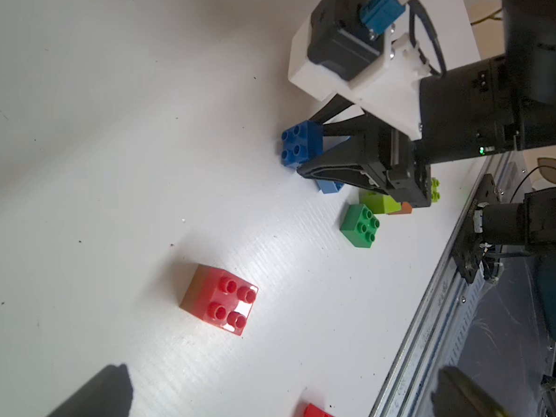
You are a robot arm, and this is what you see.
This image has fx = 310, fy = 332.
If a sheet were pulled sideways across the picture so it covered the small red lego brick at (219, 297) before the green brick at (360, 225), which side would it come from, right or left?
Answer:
Left
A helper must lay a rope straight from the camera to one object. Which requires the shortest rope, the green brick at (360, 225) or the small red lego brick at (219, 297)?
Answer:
The small red lego brick
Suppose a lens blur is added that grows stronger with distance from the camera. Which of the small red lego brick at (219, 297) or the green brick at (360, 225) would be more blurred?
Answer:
The green brick
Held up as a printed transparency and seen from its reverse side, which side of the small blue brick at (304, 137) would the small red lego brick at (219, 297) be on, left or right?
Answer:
Right
